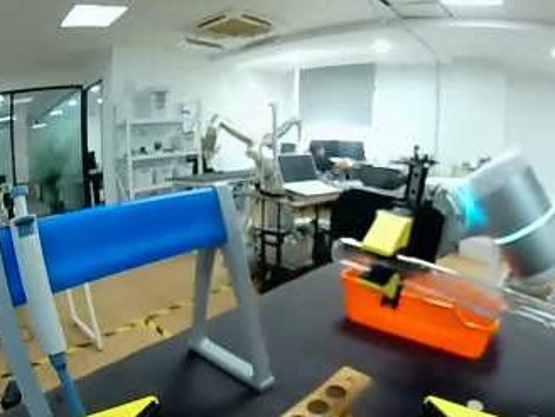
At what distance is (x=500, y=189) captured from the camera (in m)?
0.400

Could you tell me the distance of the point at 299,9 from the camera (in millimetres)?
3549

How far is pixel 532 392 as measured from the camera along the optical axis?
38.7 centimetres

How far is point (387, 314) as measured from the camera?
584mm

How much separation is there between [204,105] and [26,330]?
414.6 centimetres

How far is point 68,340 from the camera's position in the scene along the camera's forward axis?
1.843 metres

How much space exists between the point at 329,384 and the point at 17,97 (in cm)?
599.5

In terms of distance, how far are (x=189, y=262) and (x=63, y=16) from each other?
2.969 m

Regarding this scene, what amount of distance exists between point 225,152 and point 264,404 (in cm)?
533.7

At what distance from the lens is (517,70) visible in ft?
12.870

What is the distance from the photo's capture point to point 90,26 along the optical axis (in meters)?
3.329

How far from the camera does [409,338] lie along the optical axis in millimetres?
567

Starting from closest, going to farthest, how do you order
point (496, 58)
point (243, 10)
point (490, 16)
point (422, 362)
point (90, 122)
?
point (422, 362), point (490, 16), point (243, 10), point (496, 58), point (90, 122)

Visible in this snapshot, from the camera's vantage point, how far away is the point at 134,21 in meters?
3.480

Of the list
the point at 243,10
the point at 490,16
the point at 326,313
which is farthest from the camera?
the point at 243,10

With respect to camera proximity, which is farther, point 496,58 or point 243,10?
point 496,58

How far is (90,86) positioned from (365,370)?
580.8cm

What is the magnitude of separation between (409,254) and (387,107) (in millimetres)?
5556

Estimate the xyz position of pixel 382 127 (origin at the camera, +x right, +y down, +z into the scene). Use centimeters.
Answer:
(163.4, -133.0, 546.5)

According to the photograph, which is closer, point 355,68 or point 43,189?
point 43,189

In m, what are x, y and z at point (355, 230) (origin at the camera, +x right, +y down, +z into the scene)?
(0.078, 0.021, 0.356)

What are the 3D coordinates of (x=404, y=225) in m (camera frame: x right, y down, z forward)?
(0.088, 0.010, 0.241)
